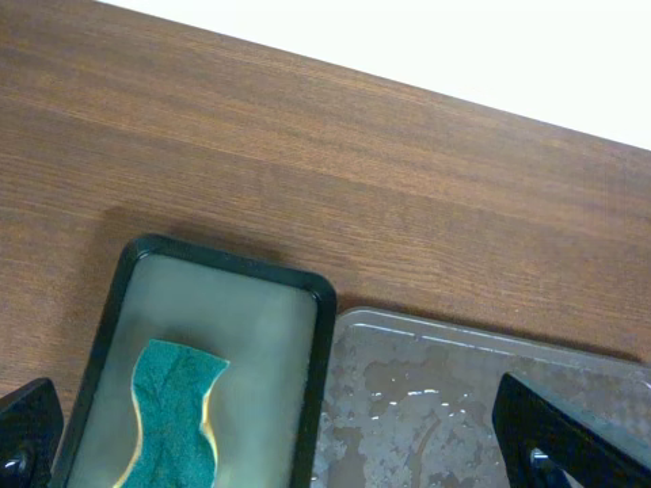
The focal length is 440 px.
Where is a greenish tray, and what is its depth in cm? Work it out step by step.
Location: (282, 454)
Edges: (89, 359), (318, 402)
Size in pixels = sqrt((318 - 89)^2 + (402 - 359)^2) = 233 px
Real size ≈ 18.9 cm
Depth = focal length * real size / size in pixels = 440 * 18.9 / 233 = 35.7 cm
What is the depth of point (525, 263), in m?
0.497
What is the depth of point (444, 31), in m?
0.467
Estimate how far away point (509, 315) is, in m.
0.471
